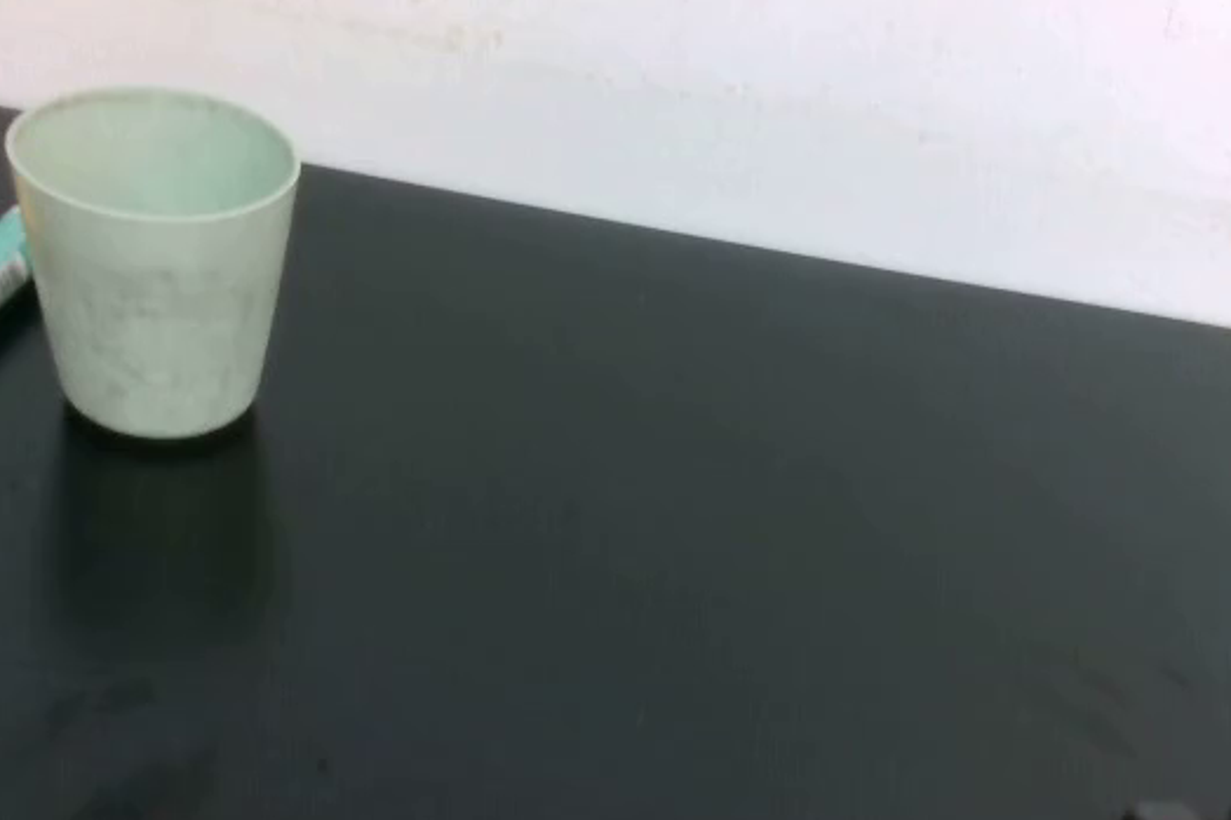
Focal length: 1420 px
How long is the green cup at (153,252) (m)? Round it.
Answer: Physically, the green cup at (153,252) is about 0.11 metres in length.
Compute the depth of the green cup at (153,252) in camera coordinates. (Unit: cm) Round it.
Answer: From the viewpoint of this photo, the green cup at (153,252) is 40 centimetres away.
